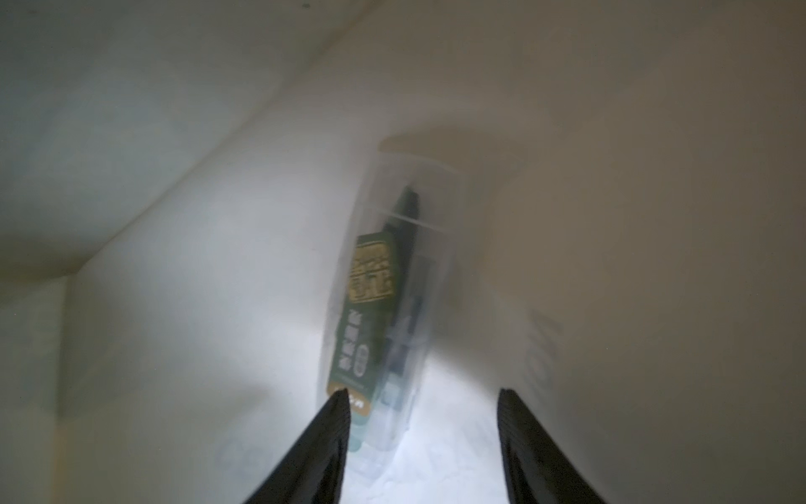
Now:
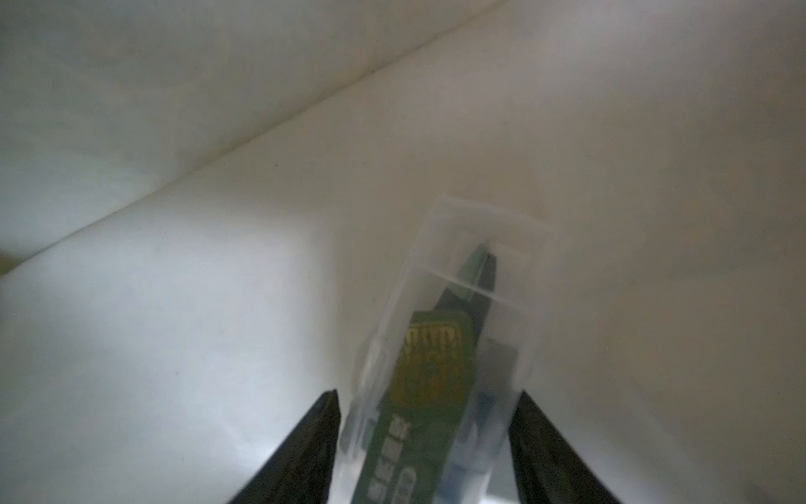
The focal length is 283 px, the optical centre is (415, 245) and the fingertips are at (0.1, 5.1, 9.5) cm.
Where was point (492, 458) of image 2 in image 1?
[430, 342]
